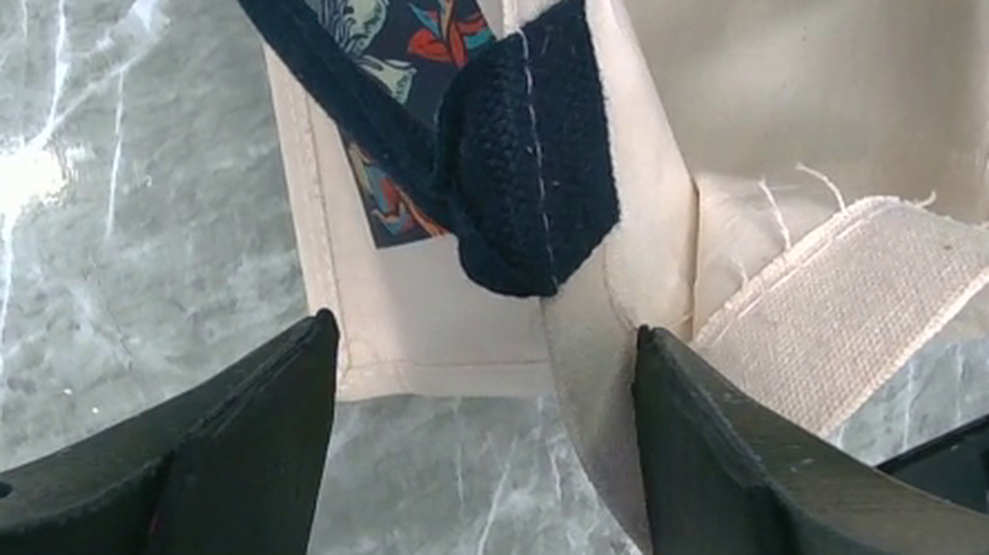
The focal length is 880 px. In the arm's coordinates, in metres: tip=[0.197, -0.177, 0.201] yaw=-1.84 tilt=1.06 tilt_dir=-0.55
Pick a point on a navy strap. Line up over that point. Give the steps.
Navy strap: pixel (508, 174)
Going straight down, the gripper lands at: (483, 341)
Offset right in the picture ≈ -0.010 m (measured in the arm's xy plane; from this camera angle, the point appears right of the landing spot)
Offset up in the picture ≈ 0.023 m
Picture right, in the arm's axes = (cos(yaw), sin(yaw)) = (cos(-1.84), sin(-1.84)) = (-0.266, -0.964)
Picture up, in the arm's axes = (-sin(yaw), cos(yaw)) = (0.964, -0.266)
Move = offset right × picture right + offset up × picture up = -0.010 × (-0.266, -0.964) + 0.023 × (0.964, -0.266) = (0.025, 0.004) m
New position = tip + move = (0.197, -0.177) + (0.025, 0.004) = (0.222, -0.173) m
Distance to move = √(0.025² + 0.004²) = 0.025 m
Lined up already (within 0.02 m)? 0.025 ≥ 0.02, so no
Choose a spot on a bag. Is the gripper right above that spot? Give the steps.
Bag: pixel (938, 43)
Going straight down, the gripper lands at: (483, 341)
Offset right in the picture ≈ 0.127 m
Offset up in the picture ≈ 0.075 m
Picture right, in the arm's axes = (cos(yaw), sin(yaw)) = (cos(-1.84), sin(-1.84)) = (-0.266, -0.964)
Picture up, in the arm's axes = (-sin(yaw), cos(yaw)) = (0.964, -0.266)
Move = offset right × picture right + offset up × picture up = 0.127 × (-0.266, -0.964) + 0.075 × (0.964, -0.266) = (0.039, -0.142) m
New position = tip + move = (0.197, -0.177) + (0.039, -0.142) = (0.236, -0.319) m
Distance to move = √(0.039² + (-0.142)²) = 0.147 m
Lined up (within 0.02 m)? 0.147 ≥ 0.02, so no
